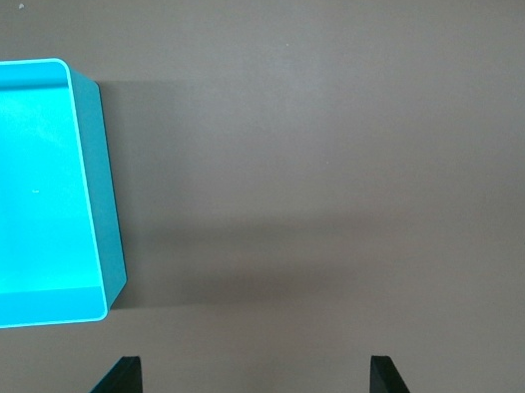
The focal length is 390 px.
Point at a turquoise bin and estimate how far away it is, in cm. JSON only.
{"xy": [99, 202], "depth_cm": 50.0}
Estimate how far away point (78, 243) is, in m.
0.58
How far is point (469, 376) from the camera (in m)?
0.65
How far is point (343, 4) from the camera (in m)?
0.52
